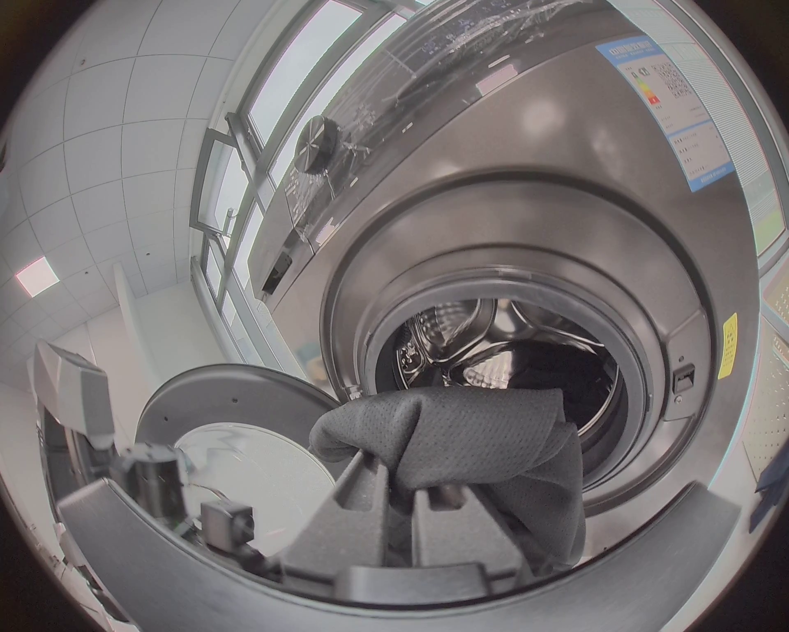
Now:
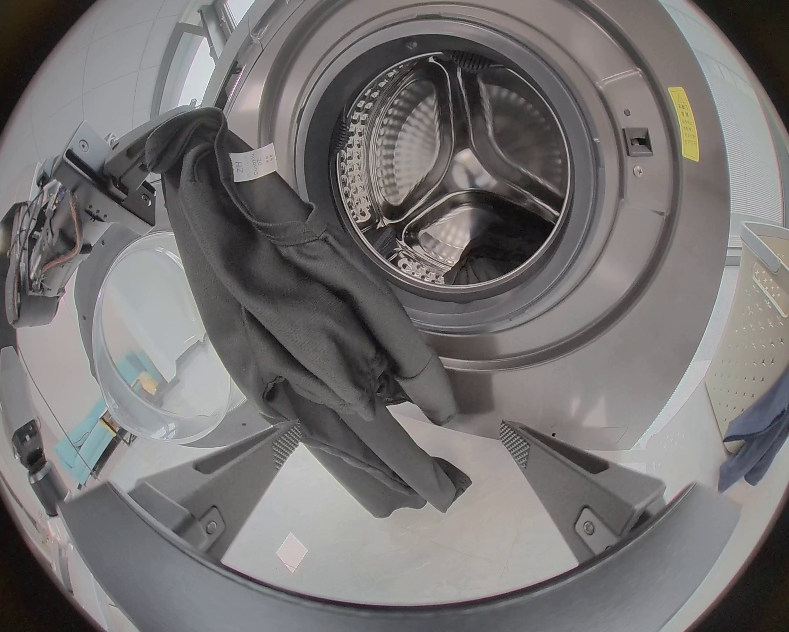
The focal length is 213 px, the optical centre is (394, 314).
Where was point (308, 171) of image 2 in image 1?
[377, 379]
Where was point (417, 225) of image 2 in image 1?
[462, 364]
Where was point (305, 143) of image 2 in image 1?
[375, 363]
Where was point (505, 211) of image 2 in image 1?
[545, 350]
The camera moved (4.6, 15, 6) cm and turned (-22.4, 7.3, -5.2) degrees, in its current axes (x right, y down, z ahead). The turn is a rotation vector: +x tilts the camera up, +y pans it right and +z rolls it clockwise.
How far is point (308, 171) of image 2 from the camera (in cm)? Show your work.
In image 1: (377, 379)
Lens distortion: too large to triangulate
Depth by eye ≈ 22.5 cm
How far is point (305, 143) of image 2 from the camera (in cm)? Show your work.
In image 1: (375, 363)
Lens distortion: too large to triangulate
Depth by eye ≈ 19.2 cm
